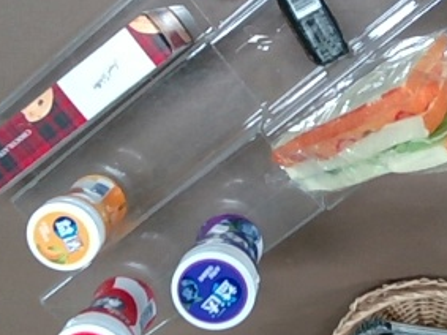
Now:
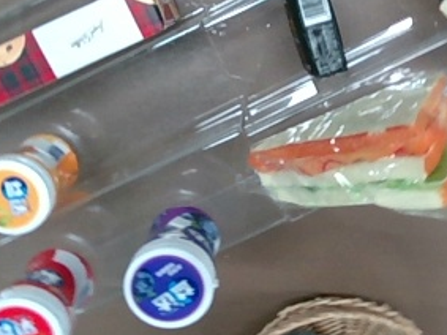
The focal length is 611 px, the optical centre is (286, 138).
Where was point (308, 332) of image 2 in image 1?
[380, 319]
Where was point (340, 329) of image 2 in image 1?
[415, 312]
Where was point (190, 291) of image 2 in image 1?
[233, 290]
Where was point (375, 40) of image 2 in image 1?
[380, 18]
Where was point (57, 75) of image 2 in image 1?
[87, 117]
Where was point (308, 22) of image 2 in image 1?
[300, 15]
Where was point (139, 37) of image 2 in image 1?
[152, 66]
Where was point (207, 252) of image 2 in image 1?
[246, 251]
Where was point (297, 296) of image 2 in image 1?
[366, 286]
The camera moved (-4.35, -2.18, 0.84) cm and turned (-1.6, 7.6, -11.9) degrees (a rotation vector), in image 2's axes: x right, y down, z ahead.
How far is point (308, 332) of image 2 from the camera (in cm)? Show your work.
In image 1: (380, 319)
Lens distortion: small
Corrected for the turn = (380, 319) rotated by (1.6, -7.6, 11.9) degrees = (262, 306)
Shift in x = 262 - 308 = -46 px
Pixels from centre = 262 - 286 = -24 px
Depth = (focal length * move right - pixels from centre * move ahead) / shift = (611 * (-4.35) - (-24) * 0.84) / (-46) = (-2657.85 - (-20.16)) / (-46) = -2637.69 / (-46) = 57.3 cm
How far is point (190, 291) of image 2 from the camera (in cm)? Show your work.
In image 1: (233, 290)
Lens distortion: small
Corrected for the turn = (233, 290) rotated by (1.6, -7.6, 11.9) degrees = (122, 253)
Shift in x = 122 - 190 = -68 px
Pixels from centre = 122 - 286 = -164 px
Depth = (focal length * move right - pixels from centre * move ahead) / shift = (611 * (-4.35) - (-164) * 0.84) / (-68) = (-2657.85 - (-137.76)) / (-68) = -2520.09 / (-68) = 37.1 cm
